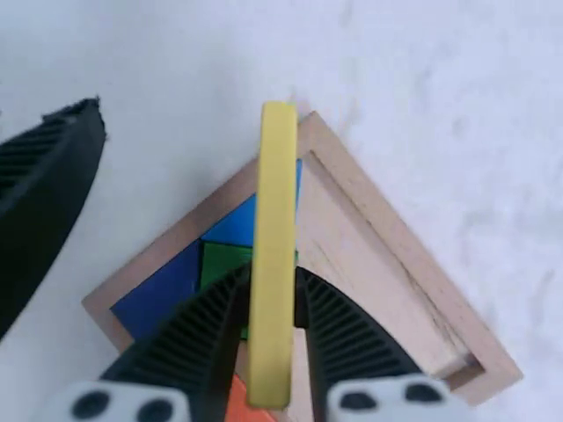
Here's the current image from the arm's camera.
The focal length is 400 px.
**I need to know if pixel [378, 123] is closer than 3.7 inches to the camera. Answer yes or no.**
no

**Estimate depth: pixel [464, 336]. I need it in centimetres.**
15.5

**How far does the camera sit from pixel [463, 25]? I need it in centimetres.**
14.0

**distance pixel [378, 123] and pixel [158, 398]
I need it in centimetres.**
11.7

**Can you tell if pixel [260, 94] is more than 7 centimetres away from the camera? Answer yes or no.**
yes

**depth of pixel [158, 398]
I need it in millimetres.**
73

